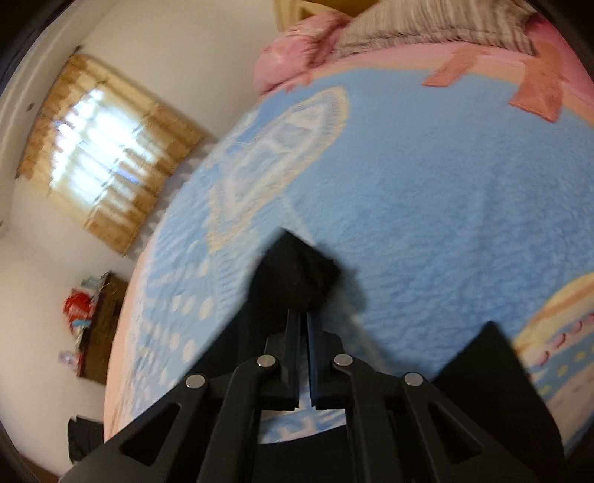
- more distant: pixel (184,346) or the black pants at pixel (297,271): pixel (184,346)
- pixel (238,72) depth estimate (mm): 1509
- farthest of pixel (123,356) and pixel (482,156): pixel (123,356)
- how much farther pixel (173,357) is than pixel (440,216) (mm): 133
